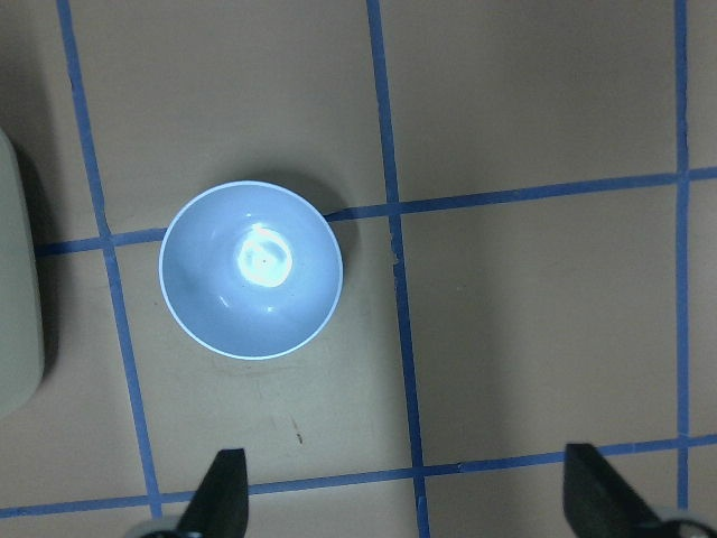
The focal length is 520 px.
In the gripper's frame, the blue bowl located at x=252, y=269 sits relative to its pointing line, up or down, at 2.7 cm up.
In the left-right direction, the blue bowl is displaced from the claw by 10.6 cm to the left.
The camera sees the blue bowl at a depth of 43.6 cm.
